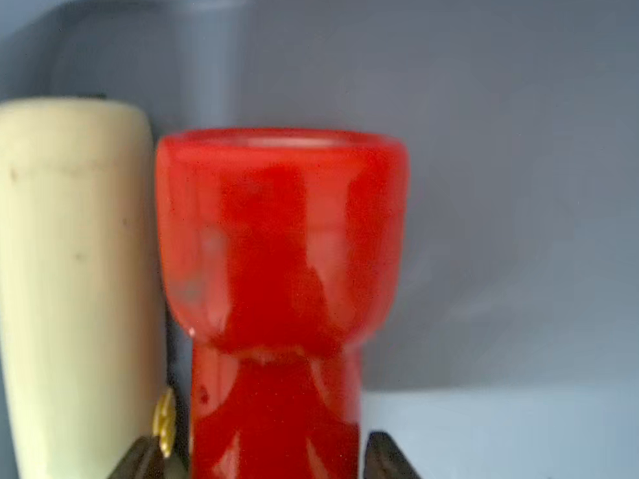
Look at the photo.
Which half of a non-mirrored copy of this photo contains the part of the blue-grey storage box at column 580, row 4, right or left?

right

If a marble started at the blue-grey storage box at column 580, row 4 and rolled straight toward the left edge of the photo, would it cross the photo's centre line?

yes

